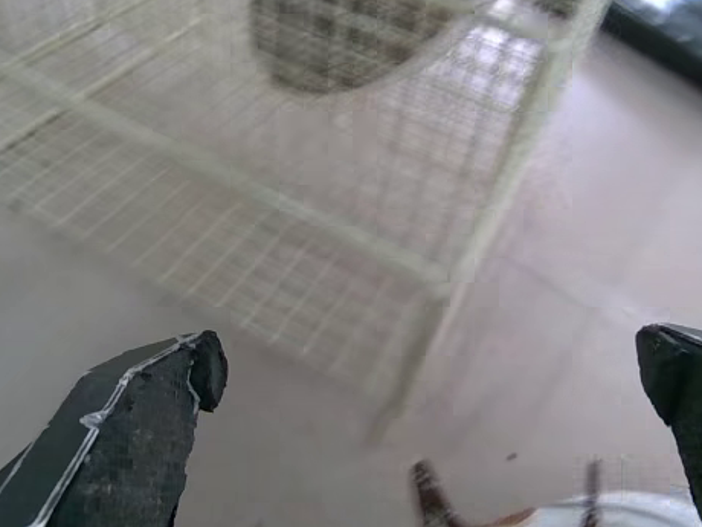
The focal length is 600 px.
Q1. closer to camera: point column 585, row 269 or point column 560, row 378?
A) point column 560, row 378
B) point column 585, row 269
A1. A

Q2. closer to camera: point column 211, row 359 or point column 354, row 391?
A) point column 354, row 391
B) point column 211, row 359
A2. B

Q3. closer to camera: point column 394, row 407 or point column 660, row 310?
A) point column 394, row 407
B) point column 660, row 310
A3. A

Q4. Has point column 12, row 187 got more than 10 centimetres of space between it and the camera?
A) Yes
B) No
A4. A

